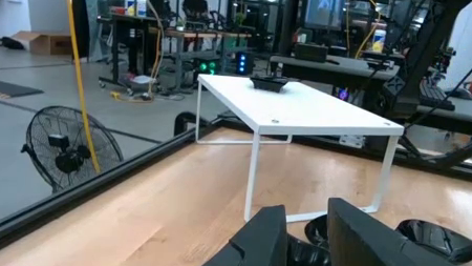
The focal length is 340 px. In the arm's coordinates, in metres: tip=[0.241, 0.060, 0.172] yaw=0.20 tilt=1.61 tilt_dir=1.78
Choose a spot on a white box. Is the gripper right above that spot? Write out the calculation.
White box: pixel (290, 116)
Spot straight below the gripper: below the image
Error right in the image ≈ 0.017 m
Error up in the image ≈ 0.329 m
Image right, in the arm's axes = (cos(yaw), sin(yaw)) = (cos(0.20), sin(0.20)) = (0.980, 0.199)
Image up, in the arm's axes = (-sin(yaw), cos(yaw)) = (-0.199, 0.980)
Move = error right · image right + error up · image up = 0.017 · (0.980, 0.199) + 0.329 · (-0.199, 0.980) = (-0.049, 0.326) m
Goal = tip + move = (0.241, 0.060) + (-0.049, 0.326) = (0.192, 0.386) m
Distance to move = √((-0.049)² + 0.326²) = 0.330 m
Lined up (within 0.02 m)? 0.330 ≥ 0.02, so no
